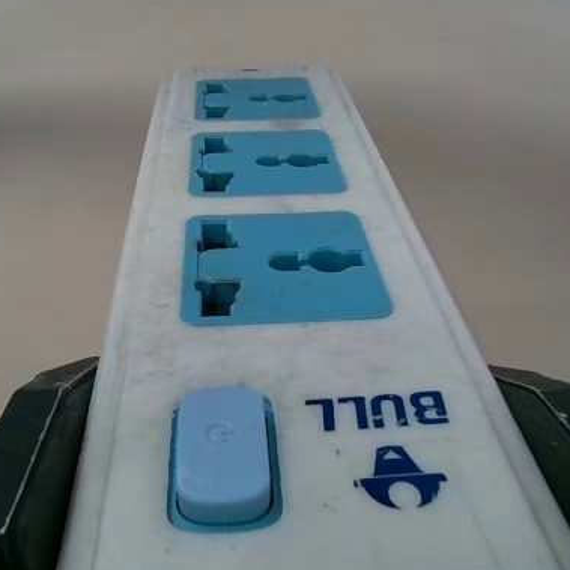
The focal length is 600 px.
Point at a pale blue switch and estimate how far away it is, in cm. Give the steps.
Pixel: (223, 468)
Edge pixels: (221, 387), (221, 524)
Apparent size = 524 − 387 = 137 px
Actual size ≈ 1.6 cm
Depth = focal length × actual size ÷ apparent size = 600 × 1.6 ÷ 137 = 7.0 cm
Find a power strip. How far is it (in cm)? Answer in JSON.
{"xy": [294, 370], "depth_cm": 8.0}
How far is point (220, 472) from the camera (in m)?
0.065
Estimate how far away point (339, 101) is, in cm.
15.6
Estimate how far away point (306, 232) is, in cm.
10.6
